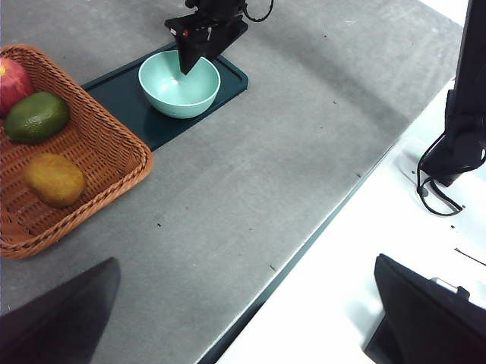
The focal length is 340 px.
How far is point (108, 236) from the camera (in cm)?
42.9
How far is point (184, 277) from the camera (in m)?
0.418
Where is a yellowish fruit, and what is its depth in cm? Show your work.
Pixel: (54, 179)
Edge pixels: (34, 158), (76, 200)
Apparent size = sqrt((76 - 34)^2 + (200 - 158)^2) = 59 px
Actual size: about 6.8 cm
Depth = focal length * actual size / apparent size = 340 * 6.8 / 59 = 39.2 cm
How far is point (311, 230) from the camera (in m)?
0.484
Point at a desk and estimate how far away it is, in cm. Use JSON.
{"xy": [251, 189], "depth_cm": 50.3}
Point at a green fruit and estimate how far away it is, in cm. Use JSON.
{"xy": [36, 117], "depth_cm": 43.9}
